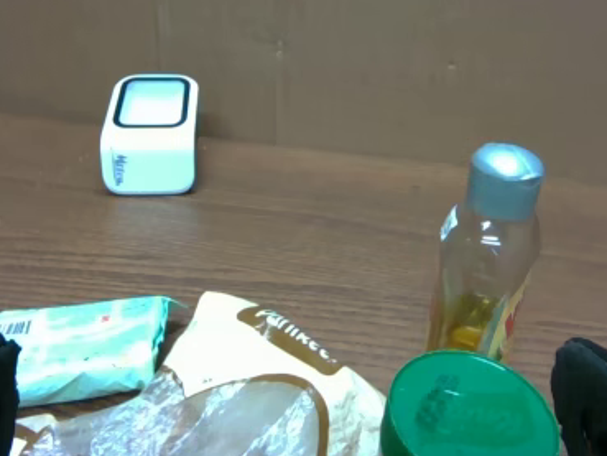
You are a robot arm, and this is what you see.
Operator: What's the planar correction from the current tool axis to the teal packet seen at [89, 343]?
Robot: To line the gripper up with the teal packet seen at [89, 343] in its own frame, it should move 12.3 cm left and 15.2 cm down.
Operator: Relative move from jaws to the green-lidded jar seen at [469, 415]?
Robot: Roughly 6.6 cm right, 10.2 cm down and 7.6 cm forward.
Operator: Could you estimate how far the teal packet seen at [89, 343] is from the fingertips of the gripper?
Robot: About 25.8 cm.
